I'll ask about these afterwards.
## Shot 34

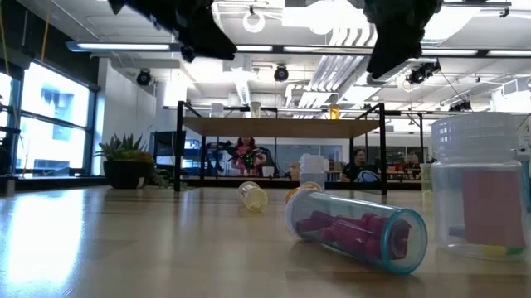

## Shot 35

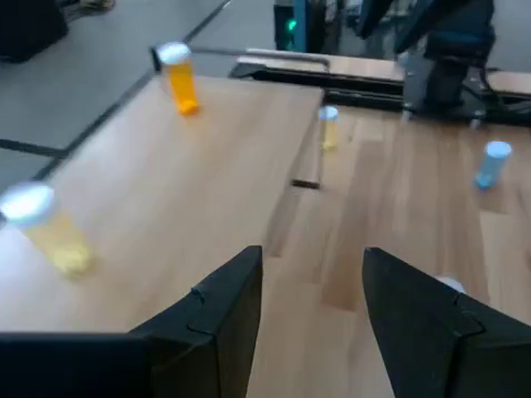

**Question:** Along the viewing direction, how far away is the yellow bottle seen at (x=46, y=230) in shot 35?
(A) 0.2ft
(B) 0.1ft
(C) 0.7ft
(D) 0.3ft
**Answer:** C

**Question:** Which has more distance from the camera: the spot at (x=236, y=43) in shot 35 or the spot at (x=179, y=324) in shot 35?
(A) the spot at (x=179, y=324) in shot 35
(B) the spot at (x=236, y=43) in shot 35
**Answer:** B

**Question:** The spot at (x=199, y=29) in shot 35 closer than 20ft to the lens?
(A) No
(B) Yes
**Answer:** B

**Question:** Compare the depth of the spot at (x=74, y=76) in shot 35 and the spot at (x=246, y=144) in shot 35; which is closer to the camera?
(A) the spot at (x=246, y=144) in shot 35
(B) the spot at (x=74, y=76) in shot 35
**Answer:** A

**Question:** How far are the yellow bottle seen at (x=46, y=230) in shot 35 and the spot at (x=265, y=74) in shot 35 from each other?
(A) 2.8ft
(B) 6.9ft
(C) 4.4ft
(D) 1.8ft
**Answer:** D

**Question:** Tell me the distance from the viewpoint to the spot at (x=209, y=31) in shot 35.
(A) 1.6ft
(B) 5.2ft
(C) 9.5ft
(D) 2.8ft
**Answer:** C

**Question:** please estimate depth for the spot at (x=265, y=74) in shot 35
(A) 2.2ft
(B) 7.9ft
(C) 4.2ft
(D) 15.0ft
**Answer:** A

